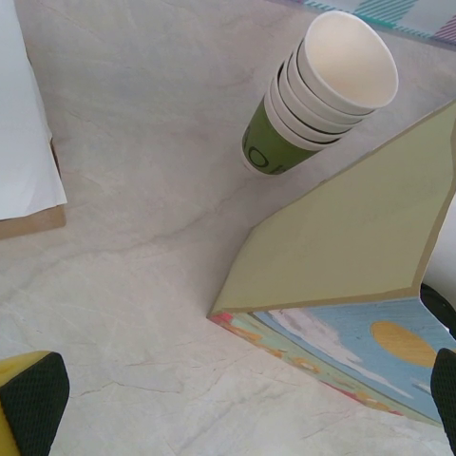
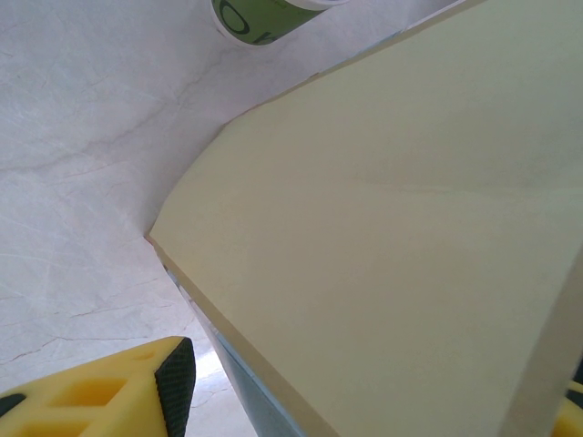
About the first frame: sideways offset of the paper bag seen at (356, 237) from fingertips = Right by 2.2 in.
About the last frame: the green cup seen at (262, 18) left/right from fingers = Left by 0.6 in.
